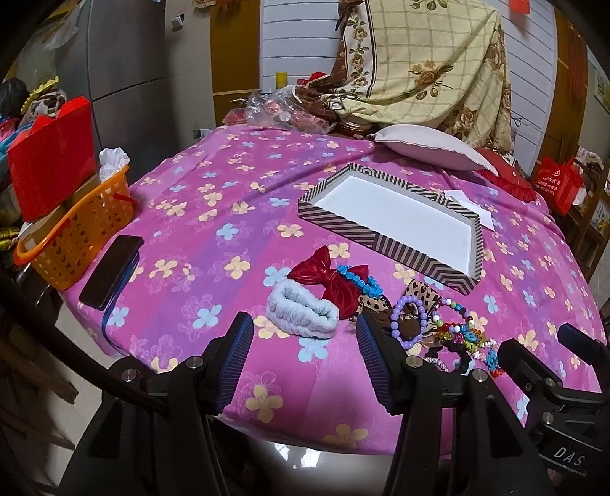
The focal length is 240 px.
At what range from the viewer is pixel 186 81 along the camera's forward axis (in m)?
1.126

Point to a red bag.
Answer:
[50, 175]

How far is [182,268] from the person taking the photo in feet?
1.075

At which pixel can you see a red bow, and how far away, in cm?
(328,279), 30.3 cm

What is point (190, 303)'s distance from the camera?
0.933 ft

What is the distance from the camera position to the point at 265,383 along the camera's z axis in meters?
0.221

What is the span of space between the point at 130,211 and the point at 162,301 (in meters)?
0.271

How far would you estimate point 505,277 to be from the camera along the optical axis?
333 millimetres

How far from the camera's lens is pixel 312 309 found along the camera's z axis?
24.1 centimetres

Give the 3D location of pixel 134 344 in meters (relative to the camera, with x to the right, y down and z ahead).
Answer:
(-0.224, 0.116, 0.231)

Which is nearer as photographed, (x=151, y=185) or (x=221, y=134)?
(x=151, y=185)

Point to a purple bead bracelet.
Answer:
[410, 322]

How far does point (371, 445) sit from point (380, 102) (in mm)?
1177

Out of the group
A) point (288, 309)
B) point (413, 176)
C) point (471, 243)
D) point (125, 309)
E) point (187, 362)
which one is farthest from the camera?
point (413, 176)

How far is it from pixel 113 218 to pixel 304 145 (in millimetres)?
589

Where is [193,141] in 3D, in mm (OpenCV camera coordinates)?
(-855, -875, 1483)

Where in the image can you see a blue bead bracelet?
[358,282]

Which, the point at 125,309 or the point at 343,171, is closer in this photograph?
the point at 125,309

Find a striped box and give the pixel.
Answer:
(381, 235)

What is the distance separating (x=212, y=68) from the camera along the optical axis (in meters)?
1.023

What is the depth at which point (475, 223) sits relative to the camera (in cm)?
40.9

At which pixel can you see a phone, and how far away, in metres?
[113, 270], 0.297 metres

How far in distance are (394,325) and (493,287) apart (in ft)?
0.820
